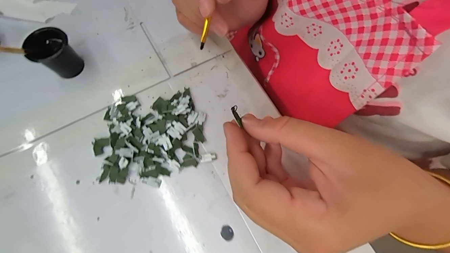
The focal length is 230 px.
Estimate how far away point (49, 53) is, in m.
0.20
